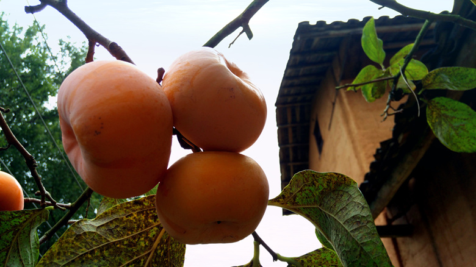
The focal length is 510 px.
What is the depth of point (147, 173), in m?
0.301
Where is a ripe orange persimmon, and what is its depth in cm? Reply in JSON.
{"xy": [115, 127], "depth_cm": 29.5}
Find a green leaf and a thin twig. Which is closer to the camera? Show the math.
Green leaf: at (372, 42), depth ≈ 47.0 cm
Thin twig: at (67, 215), depth ≈ 32.5 cm
Comparison: 32.5 < 47.0
Closer to the camera: thin twig
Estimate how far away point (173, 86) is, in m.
0.307
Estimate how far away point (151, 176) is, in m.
0.302
